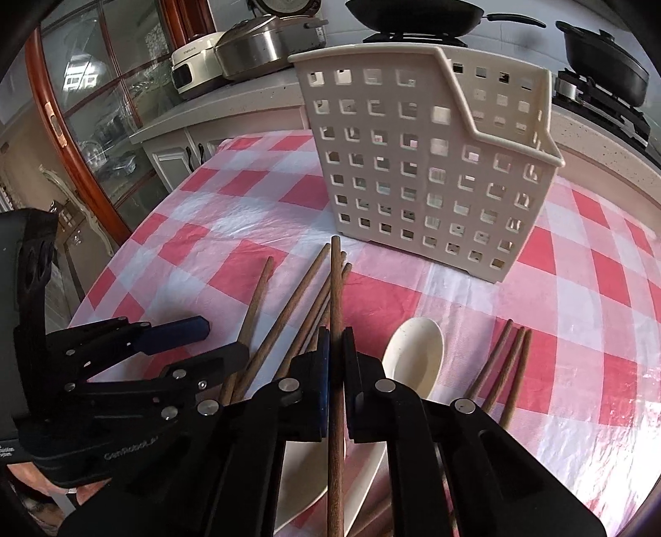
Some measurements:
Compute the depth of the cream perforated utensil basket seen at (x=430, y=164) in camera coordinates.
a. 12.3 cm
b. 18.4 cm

a

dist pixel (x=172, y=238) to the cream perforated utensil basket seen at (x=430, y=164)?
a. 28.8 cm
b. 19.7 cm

a

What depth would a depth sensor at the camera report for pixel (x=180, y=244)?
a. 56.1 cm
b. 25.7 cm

b

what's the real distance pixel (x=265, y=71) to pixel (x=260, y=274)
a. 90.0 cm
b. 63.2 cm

b

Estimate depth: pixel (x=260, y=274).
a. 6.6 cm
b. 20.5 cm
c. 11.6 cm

b

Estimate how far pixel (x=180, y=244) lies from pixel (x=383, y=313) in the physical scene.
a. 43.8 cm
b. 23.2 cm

b

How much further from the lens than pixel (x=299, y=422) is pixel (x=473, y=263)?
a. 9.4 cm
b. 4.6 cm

a

